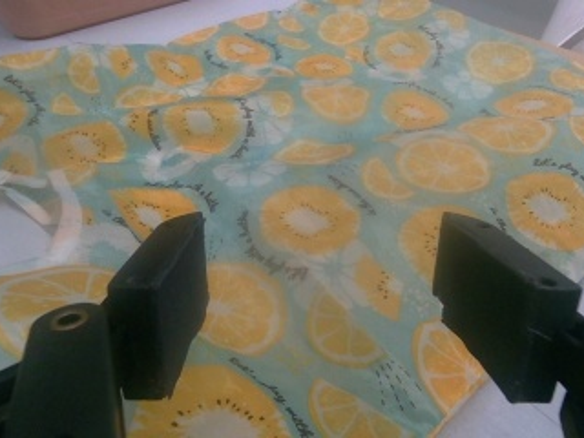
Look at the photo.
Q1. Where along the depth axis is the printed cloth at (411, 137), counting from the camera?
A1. ~9.3 inches.

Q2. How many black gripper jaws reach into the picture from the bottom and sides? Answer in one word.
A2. Two

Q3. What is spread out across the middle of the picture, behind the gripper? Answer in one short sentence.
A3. It is a teal piece of fabric printed with yellow and orange fruit slices.

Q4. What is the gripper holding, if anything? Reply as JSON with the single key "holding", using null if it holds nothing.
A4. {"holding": null}

